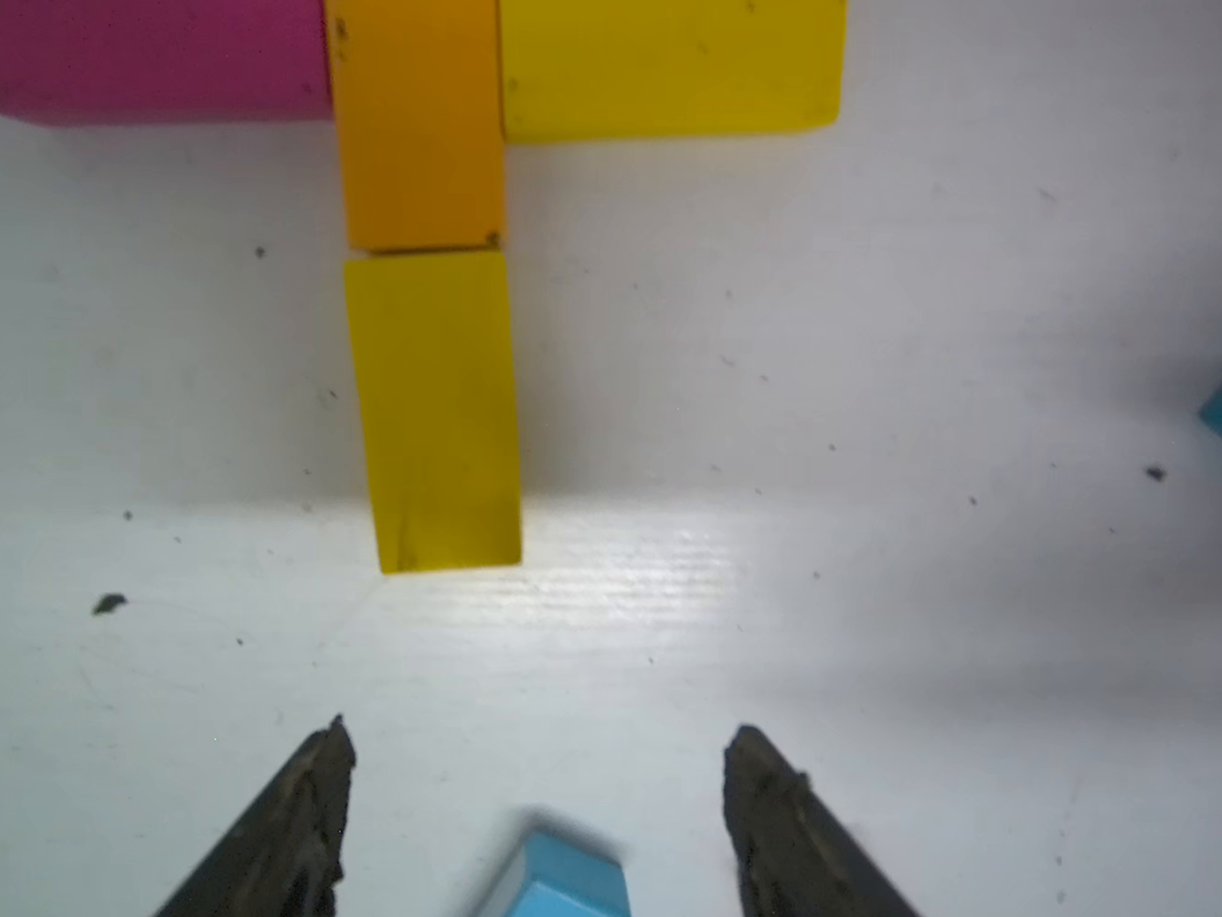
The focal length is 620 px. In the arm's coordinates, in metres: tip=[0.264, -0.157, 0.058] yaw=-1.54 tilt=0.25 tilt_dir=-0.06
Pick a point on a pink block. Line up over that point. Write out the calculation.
Pink block: pixel (147, 18)
Spot straight below the gripper: (534, 589)
Gap right in the image ~ -0.066 m
Gap up in the image ~ 0.109 m
Image right, in the arm's axes = (cos(yaw), sin(yaw)) = (cos(-1.54), sin(-1.54)) = (0.031, -1.000)
Image up, in the arm's axes = (-sin(yaw), cos(yaw)) = (1.000, 0.031)
Move = gap right * image right + gap up * image up = -0.066 * (0.031, -1.000) + 0.109 * (1.000, 0.031) = (0.107, 0.069) m
New position = tip + move = (0.264, -0.157) + (0.107, 0.069) = (0.371, -0.088) m
Length of the move = sqrt(0.107**2 + 0.069**2) = 0.127 m
Lined up to begin with (within 0.02 m)? 0.127 >= 0.02, so no
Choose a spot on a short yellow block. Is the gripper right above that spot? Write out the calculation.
Short yellow block: pixel (442, 414)
Spot straight below the gripper: (534, 589)
Gap right in the image ~ -0.018 m
Gap up in the image ~ 0.043 m
Image right, in the arm's axes = (cos(yaw), sin(yaw)) = (cos(-1.54), sin(-1.54)) = (0.031, -1.000)
Image up, in the arm's axes = (-sin(yaw), cos(yaw)) = (1.000, 0.031)
Move = gap right * image right + gap up * image up = -0.018 * (0.031, -1.000) + 0.043 * (1.000, 0.031) = (0.042, 0.019) m
New position = tip + move = (0.264, -0.157) + (0.042, 0.019) = (0.306, -0.138) m
Length of the move = sqrt(0.042**2 + 0.019**2) = 0.046 m
Lined up (within 0.02 m)? 0.046 >= 0.02, so no
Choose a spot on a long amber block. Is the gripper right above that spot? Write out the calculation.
Long amber block: pixel (419, 15)
Spot straight below the gripper: (534, 589)
Gap right in the image ~ -0.020 m
Gap up in the image ~ 0.109 m
Image right, in the arm's axes = (cos(yaw), sin(yaw)) = (cos(-1.54), sin(-1.54)) = (0.031, -1.000)
Image up, in the arm's axes = (-sin(yaw), cos(yaw)) = (1.000, 0.031)
Move = gap right * image right + gap up * image up = -0.020 * (0.031, -1.000) + 0.109 * (1.000, 0.031) = (0.108, 0.023) m
New position = tip + move = (0.264, -0.157) + (0.108, 0.023) = (0.372, -0.134) m
Length of the move = sqrt(0.108**2 + 0.023**2) = 0.110 m
Lined up (within 0.02 m)? 0.110 >= 0.02, so no
